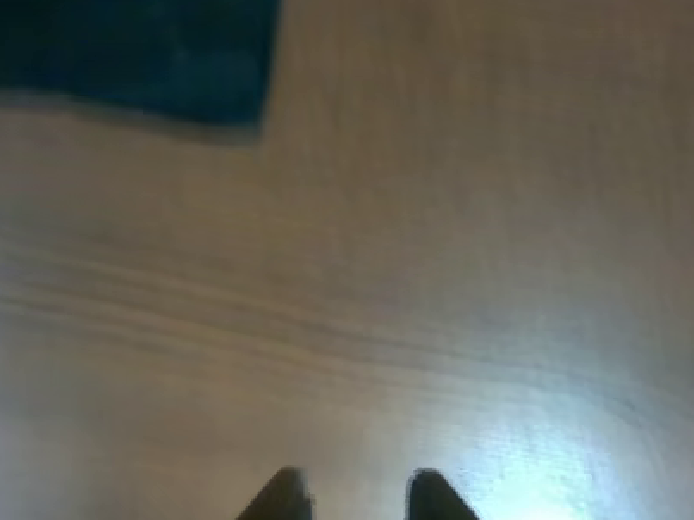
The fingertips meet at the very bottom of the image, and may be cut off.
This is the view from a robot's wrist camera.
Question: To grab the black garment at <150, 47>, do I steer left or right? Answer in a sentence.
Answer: With the gripper as reference, the black garment at <150, 47> sits to the left.

